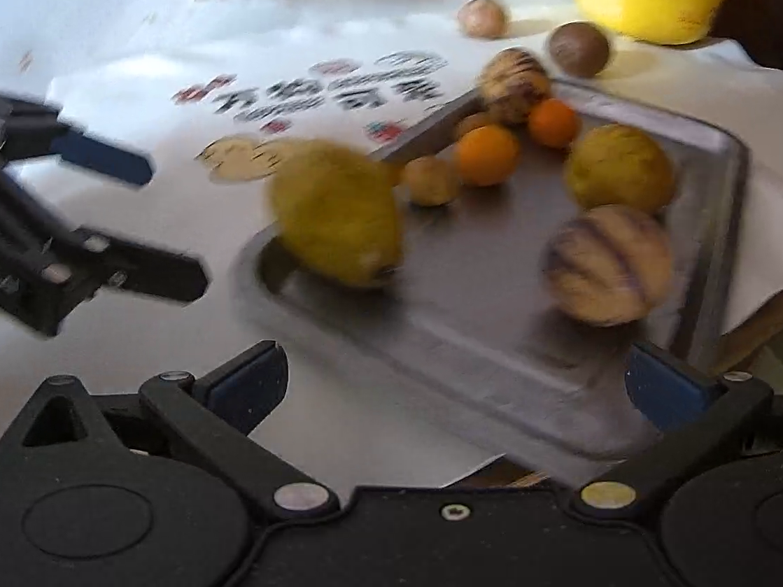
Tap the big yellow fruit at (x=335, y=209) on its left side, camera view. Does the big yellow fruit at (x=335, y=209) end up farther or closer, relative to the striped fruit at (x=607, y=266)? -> closer
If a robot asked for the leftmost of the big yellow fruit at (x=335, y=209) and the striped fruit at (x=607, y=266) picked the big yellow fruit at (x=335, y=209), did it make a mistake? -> no
